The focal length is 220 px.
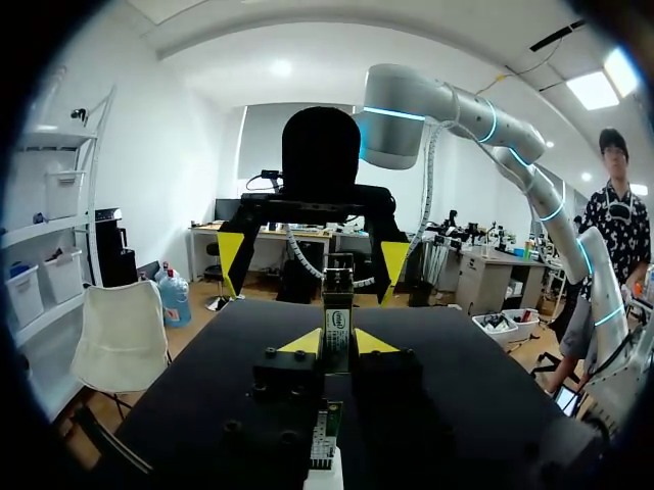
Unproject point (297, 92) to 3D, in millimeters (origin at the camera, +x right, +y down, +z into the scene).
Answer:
(-519, -2092, 2263)

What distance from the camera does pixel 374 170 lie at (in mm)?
2796

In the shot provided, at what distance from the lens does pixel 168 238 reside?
73.51 inches

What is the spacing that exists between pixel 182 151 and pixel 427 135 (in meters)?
3.30

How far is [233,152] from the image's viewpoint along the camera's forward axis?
2747 mm

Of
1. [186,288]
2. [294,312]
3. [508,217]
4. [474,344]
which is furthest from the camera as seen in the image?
[508,217]

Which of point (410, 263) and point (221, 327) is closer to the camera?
point (221, 327)

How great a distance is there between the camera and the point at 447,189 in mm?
2740

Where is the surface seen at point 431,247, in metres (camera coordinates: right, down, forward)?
(1.180, -0.028, 2.502)

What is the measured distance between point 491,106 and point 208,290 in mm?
2804

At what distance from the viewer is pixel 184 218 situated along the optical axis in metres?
2.14

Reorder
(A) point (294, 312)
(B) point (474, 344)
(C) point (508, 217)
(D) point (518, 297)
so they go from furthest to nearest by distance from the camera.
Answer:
(C) point (508, 217) > (D) point (518, 297) > (A) point (294, 312) > (B) point (474, 344)

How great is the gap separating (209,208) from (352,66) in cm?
261.3

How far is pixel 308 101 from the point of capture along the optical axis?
2561 millimetres

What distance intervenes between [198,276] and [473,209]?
13.351 ft

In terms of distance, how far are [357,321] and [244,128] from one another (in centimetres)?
331.7

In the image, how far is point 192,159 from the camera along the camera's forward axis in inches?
82.45

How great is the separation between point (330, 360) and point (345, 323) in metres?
0.02

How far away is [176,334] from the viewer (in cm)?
130.8

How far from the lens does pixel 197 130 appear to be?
2.02 metres

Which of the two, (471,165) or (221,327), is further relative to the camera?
(471,165)

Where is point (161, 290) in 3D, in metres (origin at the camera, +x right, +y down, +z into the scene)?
(-1.459, 0.339, 1.330)

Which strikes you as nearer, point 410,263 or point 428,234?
point 428,234
